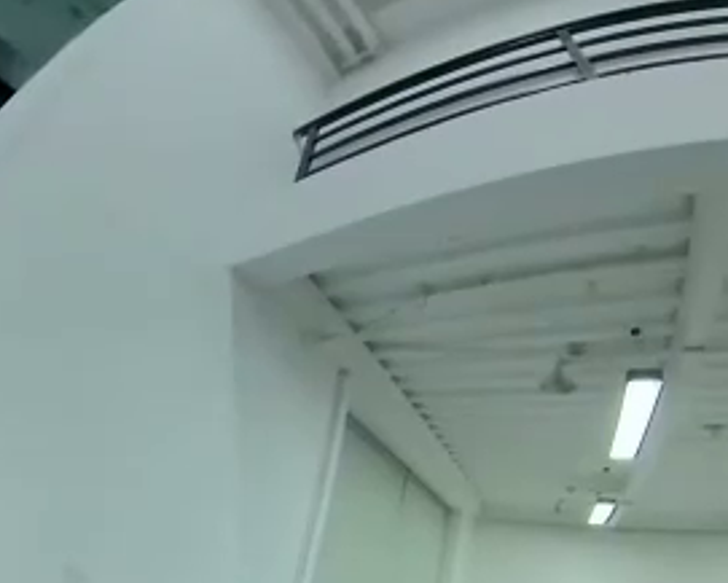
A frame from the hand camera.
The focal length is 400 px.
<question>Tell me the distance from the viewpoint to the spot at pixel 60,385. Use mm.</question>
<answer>1021</answer>
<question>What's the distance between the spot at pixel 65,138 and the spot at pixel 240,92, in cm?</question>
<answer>130.4</answer>
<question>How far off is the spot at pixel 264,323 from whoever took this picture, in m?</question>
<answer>2.075</answer>
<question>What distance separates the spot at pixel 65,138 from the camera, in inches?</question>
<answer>49.6</answer>
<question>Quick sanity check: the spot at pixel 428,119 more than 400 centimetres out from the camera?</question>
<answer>No</answer>
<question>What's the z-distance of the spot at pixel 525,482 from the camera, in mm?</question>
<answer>4440</answer>
